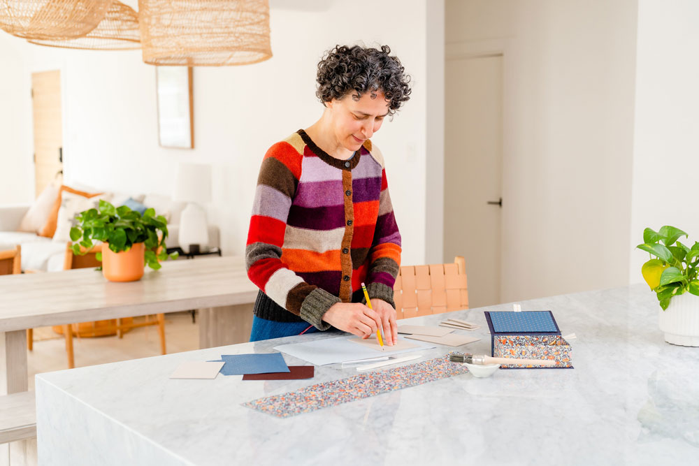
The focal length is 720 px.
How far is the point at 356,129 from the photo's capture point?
170cm

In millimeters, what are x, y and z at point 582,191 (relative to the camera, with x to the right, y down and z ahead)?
(1434, -254, 4457)

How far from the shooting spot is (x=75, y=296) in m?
2.79

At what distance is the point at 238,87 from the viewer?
5852mm

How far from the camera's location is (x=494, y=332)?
5.00 ft

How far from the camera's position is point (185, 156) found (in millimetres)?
6527

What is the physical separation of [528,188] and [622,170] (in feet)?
2.35

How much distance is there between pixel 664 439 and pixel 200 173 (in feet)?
16.4

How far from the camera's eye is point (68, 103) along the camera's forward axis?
27.7 ft

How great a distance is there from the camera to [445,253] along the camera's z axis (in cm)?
546

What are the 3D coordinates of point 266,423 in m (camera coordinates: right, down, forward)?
(-0.13, 0.30, 1.15)

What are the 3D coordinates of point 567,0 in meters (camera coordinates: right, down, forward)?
(1.35, -1.44, 4.47)

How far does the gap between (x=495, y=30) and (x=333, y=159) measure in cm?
353

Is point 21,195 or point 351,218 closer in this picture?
point 351,218

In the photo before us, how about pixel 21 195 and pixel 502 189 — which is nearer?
pixel 502 189

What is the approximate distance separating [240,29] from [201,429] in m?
2.04

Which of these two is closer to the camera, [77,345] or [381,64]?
[381,64]

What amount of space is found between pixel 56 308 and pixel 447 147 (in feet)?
11.3

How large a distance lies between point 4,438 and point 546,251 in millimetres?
3500

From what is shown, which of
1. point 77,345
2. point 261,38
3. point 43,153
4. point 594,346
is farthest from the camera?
point 43,153

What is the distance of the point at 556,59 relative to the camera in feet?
15.0

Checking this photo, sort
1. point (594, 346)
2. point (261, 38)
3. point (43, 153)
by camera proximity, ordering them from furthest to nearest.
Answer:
1. point (43, 153)
2. point (261, 38)
3. point (594, 346)

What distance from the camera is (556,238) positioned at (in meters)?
4.64
